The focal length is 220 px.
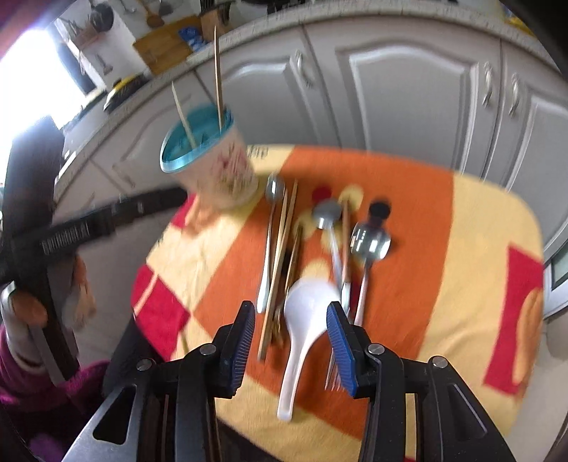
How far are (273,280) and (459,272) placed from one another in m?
0.199

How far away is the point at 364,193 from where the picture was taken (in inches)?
10.08

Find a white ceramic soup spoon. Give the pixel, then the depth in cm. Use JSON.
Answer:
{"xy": [307, 313], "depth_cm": 20.1}

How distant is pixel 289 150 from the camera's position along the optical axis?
357mm

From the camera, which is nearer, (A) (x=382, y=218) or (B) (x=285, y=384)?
(B) (x=285, y=384)

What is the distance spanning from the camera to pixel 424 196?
8.77 inches

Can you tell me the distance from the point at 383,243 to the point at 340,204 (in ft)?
0.259

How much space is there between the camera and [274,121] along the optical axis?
644 mm

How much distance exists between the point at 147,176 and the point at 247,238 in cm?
54.2

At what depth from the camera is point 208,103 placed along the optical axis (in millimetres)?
646

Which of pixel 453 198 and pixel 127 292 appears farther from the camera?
pixel 127 292

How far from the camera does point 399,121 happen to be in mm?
421

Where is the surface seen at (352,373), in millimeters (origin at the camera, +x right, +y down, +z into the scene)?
(25, 44, 69)

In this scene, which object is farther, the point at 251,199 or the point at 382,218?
the point at 251,199

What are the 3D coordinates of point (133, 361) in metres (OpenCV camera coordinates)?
(-0.236, 0.169, 0.249)

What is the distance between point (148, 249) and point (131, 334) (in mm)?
460

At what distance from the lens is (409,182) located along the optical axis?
0.240 meters

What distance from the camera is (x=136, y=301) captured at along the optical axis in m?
0.314
